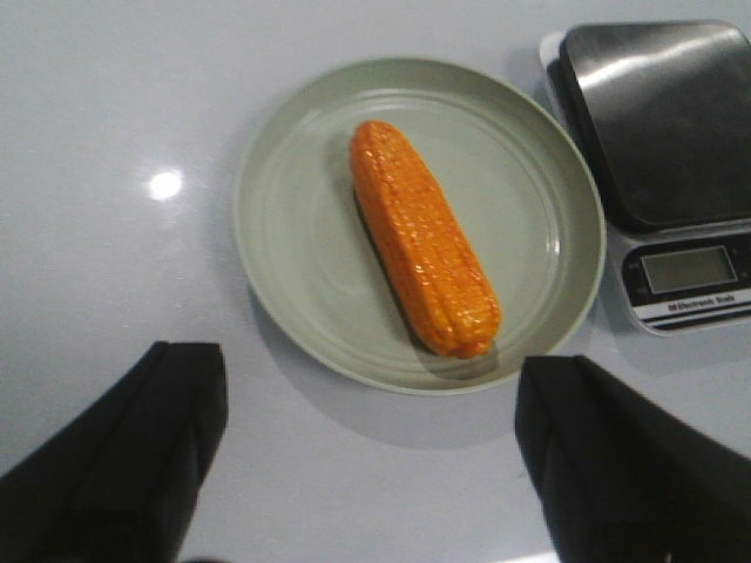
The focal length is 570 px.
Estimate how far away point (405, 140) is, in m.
0.30
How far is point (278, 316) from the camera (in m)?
0.26
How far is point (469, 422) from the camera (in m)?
0.29
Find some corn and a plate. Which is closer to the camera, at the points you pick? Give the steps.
Corn: at (447, 298), depth ≈ 26.7 cm
Plate: at (514, 178), depth ≈ 34.2 cm
Comparison: 26.7 < 34.2
Closer to the camera: corn
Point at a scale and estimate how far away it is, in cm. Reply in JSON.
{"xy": [650, 99], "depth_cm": 34.3}
